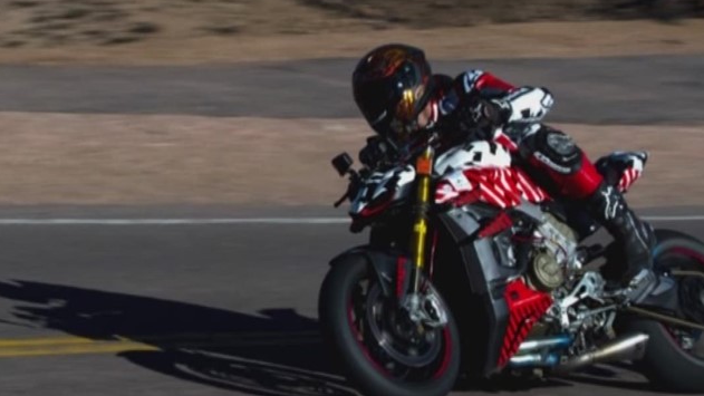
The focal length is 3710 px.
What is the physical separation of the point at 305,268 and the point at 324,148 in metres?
8.97

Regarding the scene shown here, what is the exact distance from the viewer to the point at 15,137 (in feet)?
105

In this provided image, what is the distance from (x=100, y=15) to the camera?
49575mm

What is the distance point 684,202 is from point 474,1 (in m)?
23.7

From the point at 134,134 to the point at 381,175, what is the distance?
687 inches

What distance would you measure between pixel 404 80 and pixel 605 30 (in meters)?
29.3

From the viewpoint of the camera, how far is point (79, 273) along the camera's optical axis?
22.9m

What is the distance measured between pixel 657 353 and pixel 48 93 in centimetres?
1921

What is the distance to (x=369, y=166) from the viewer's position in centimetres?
1579

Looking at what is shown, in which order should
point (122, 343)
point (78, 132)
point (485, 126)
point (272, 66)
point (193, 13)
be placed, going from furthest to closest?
point (193, 13) > point (272, 66) > point (78, 132) > point (122, 343) > point (485, 126)

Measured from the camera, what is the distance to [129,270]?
23156mm

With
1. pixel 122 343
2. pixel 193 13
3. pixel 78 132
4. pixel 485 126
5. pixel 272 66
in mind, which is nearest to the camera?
pixel 485 126

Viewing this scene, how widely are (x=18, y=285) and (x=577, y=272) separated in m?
6.36

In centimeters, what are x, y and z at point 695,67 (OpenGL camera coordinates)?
(373, 142, -4027)

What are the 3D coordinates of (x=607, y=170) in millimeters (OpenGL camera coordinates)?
(1164, 127, -16905)

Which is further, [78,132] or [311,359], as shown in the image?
[78,132]

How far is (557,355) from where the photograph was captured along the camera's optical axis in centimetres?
1651

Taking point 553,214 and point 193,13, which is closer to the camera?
point 553,214

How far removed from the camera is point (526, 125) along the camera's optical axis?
16136 millimetres

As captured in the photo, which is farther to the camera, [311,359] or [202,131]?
[202,131]

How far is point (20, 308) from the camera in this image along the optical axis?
2067 centimetres

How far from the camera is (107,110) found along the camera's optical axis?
113 ft

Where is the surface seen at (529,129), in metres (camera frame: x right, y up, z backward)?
(0.77, 0.30, -16.18)
